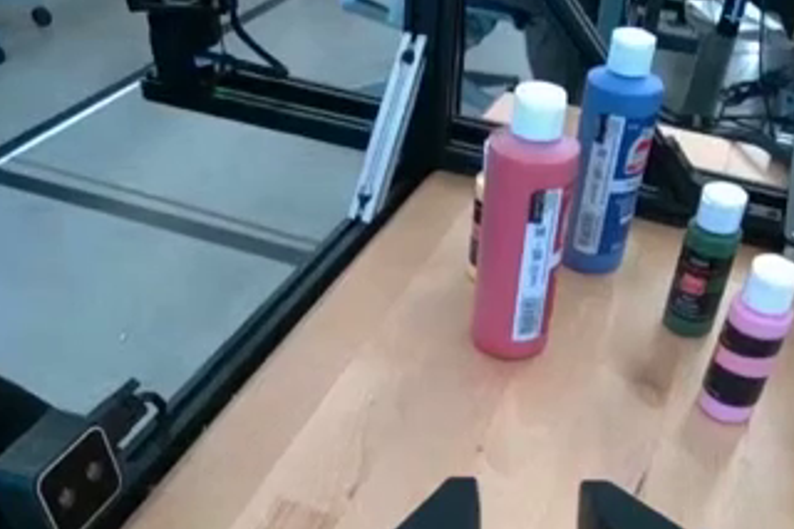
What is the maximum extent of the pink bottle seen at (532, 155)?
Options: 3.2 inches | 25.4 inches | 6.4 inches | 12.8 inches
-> 6.4 inches
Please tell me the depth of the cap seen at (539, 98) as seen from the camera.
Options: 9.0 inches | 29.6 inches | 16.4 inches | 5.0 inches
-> 16.4 inches
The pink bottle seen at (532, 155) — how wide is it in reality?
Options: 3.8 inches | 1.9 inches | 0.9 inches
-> 1.9 inches
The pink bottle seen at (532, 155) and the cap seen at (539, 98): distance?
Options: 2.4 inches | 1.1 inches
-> 1.1 inches
